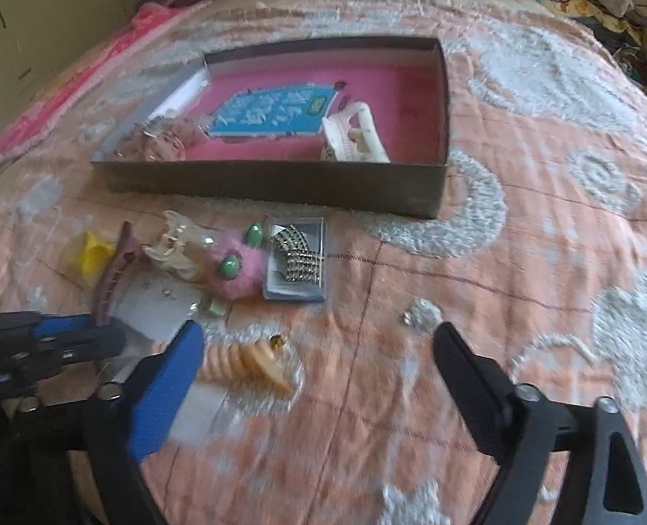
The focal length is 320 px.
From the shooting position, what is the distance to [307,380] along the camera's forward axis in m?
0.15

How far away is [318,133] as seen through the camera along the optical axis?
0.797ft

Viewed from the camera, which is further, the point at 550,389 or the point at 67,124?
the point at 67,124

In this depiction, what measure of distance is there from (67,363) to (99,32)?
116.07 inches

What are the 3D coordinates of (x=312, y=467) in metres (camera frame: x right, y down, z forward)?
(-0.005, 0.097, 0.128)

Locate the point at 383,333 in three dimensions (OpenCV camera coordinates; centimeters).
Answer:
(3.0, 3.5, 15.6)

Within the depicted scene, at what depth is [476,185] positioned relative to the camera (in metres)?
0.19

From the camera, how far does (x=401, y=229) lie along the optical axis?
7.23 inches

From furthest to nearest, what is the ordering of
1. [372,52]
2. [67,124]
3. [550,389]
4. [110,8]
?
[110,8]
[67,124]
[372,52]
[550,389]

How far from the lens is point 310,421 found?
141mm

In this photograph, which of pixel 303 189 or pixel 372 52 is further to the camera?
pixel 372 52

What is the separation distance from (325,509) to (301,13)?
0.68 metres

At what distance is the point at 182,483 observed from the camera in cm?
12.9

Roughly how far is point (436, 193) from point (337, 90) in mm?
175

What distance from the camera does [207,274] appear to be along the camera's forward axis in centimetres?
16.5

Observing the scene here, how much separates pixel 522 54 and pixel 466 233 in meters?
0.36

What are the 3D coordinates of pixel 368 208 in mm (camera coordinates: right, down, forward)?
(27, -33, 193)

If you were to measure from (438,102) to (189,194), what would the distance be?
0.22m

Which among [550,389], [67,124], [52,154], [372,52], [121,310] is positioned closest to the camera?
[550,389]

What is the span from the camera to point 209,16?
24.04 inches

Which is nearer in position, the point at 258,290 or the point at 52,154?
the point at 258,290

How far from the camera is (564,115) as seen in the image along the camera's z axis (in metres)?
0.22

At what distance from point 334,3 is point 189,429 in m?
0.70
